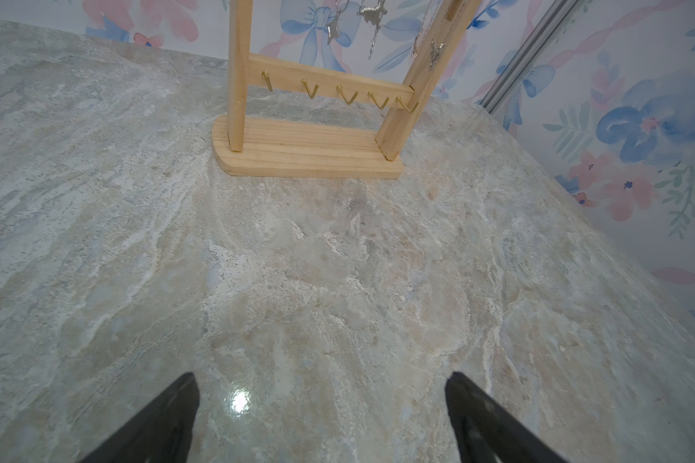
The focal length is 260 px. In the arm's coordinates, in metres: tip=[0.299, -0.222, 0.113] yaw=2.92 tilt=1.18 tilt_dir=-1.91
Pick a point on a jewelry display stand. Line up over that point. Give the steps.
Jewelry display stand: pixel (258, 146)
Spot straight below the gripper: (279, 419)
Error right in the image ≈ -0.055 m
Error up in the image ≈ 0.242 m
Image right, in the arm's axes = (cos(yaw), sin(yaw)) = (cos(2.92), sin(2.92)) = (-0.976, 0.220)
Image up, in the arm's axes = (-sin(yaw), cos(yaw)) = (-0.220, -0.976)
Move = error right · image right + error up · image up = -0.055 · (-0.976, 0.220) + 0.242 · (-0.220, -0.976) = (0.000, -0.248) m
New position = tip + move = (0.299, -0.222) + (0.000, -0.248) = (0.299, -0.470) m
Length of the move = √(0.000² + (-0.248)²) = 0.248 m
Lined up before the move (within 0.02 m)? 0.248 ≥ 0.02, so no
